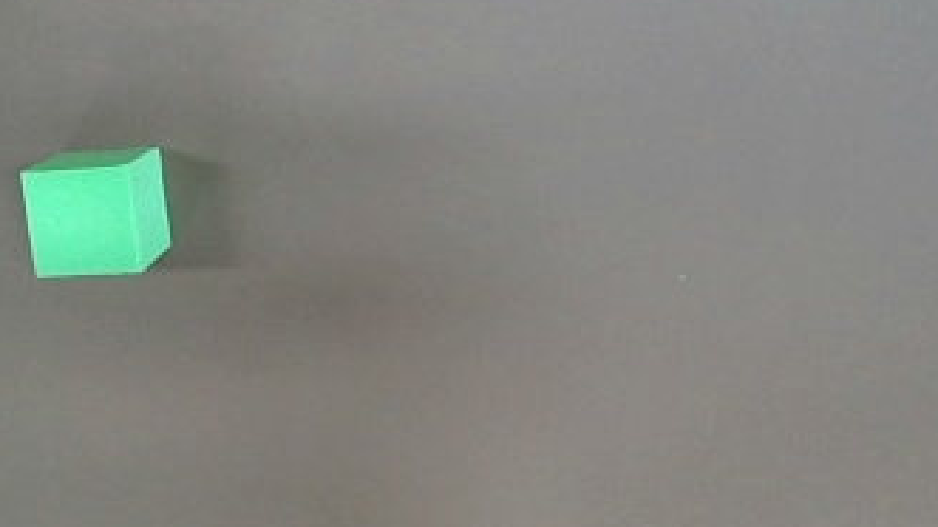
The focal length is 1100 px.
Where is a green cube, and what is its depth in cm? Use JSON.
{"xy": [97, 205], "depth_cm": 59.9}
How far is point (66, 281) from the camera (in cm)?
67.1
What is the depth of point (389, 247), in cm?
66.7
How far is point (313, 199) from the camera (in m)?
0.661
